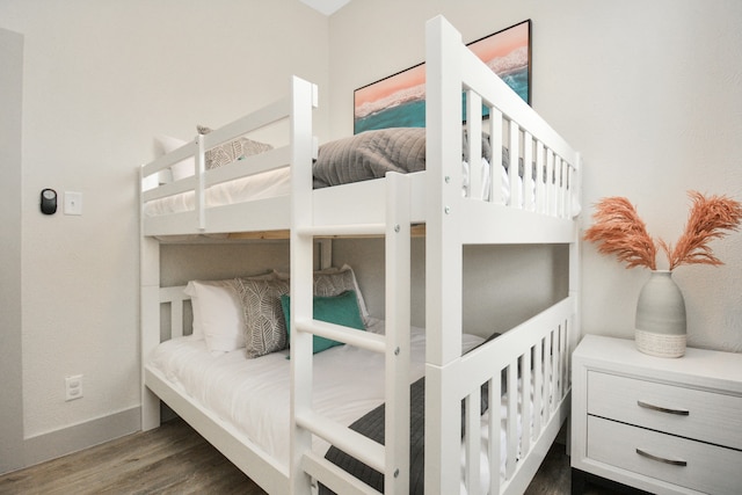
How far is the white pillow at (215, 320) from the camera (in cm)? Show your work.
Opposite edges: (216, 281), (216, 352)
Real size: about 34.9 cm
Apparent size = 352 - 281 = 71 px
Focal length: about 360 px
Depth = focal length * real size / apparent size = 360 * 34.9 / 71 = 177.0 cm
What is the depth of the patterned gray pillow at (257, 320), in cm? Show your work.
Opposite edges: (260, 275), (260, 356)
Real size: about 38.4 cm
Apparent size = 356 - 275 = 81 px
Depth = focal length * real size / apparent size = 360 * 38.4 / 81 = 170.7 cm
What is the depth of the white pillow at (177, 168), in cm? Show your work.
Opposite edges: (165, 135), (183, 178)
Real size: about 23.9 cm
Apparent size = sqrt((183 - 165)^2 + (178 - 135)^2) = 47 px
Depth = focal length * real size / apparent size = 360 * 23.9 / 47 = 183.1 cm
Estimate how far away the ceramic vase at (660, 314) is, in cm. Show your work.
Opposite edges: (662, 269), (662, 357)
Real size: about 32.3 cm
Apparent size = 357 - 269 = 88 px
Depth = focal length * real size / apparent size = 360 * 32.3 / 88 = 132.1 cm
